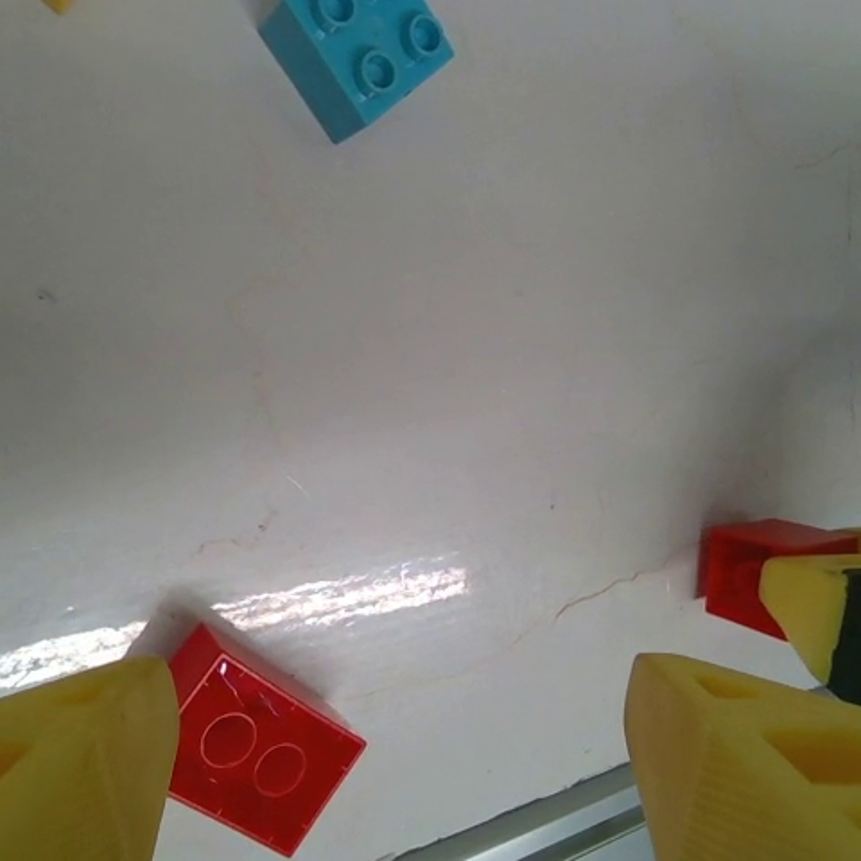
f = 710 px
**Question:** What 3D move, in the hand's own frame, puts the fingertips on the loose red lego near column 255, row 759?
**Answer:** Left by 3.2 cm; down by 6.5 cm; forward by 4.2 cm.

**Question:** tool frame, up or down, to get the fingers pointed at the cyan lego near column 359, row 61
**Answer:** Up.

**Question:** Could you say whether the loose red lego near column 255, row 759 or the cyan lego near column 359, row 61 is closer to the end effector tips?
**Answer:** The loose red lego.

